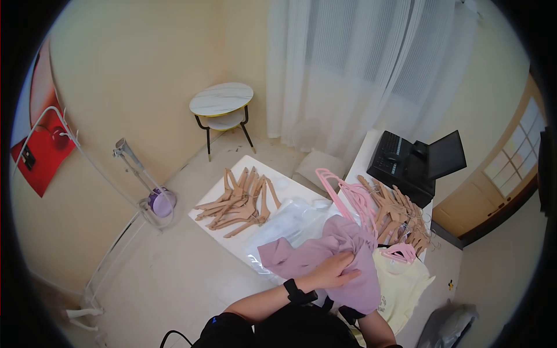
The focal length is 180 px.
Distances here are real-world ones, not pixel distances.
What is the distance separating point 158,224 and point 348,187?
146.9cm

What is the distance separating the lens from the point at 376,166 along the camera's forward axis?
833 millimetres

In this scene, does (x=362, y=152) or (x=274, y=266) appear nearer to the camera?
(x=274, y=266)

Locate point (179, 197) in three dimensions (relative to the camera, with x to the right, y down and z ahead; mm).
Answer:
(-915, 234, 1420)

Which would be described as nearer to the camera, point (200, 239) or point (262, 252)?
point (262, 252)

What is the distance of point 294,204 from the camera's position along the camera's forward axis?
2.643ft

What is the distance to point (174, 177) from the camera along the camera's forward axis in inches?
59.72

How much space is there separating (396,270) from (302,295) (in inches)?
19.69

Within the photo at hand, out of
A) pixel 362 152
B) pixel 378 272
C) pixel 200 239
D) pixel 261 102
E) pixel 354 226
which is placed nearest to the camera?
pixel 354 226

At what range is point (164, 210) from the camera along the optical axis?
4.042 feet

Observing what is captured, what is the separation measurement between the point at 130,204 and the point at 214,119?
3.691ft

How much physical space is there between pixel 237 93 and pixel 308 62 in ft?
2.04

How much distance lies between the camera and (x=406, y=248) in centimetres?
56.9

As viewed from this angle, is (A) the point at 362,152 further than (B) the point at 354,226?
Yes

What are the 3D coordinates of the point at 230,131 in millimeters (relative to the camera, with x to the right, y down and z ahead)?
(-591, -464, 1984)

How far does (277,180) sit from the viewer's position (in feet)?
3.05

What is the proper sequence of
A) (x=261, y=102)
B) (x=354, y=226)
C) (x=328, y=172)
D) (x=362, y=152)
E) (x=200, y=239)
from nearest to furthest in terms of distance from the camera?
(x=354, y=226), (x=328, y=172), (x=362, y=152), (x=200, y=239), (x=261, y=102)

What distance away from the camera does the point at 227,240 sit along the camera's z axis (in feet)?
2.44

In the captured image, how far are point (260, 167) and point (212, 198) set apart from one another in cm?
30.5

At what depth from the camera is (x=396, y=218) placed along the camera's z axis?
643 mm

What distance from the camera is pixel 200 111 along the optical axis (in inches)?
49.34

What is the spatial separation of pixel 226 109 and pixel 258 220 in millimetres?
923

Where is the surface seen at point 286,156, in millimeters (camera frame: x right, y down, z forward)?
(48, -151, 1705)
